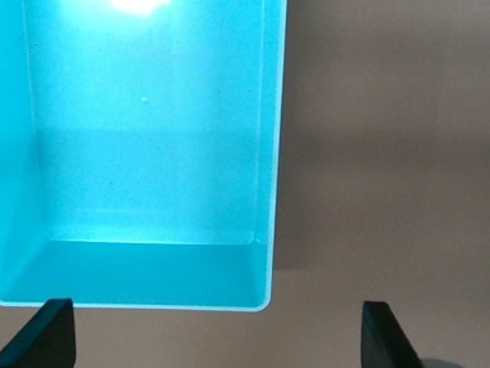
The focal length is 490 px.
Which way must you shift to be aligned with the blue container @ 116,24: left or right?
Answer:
Should be left.
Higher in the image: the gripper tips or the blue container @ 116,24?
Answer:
In the image, the blue container @ 116,24 appears higher than the gripper tips.
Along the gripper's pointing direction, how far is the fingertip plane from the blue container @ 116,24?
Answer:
Approx. 298mm.
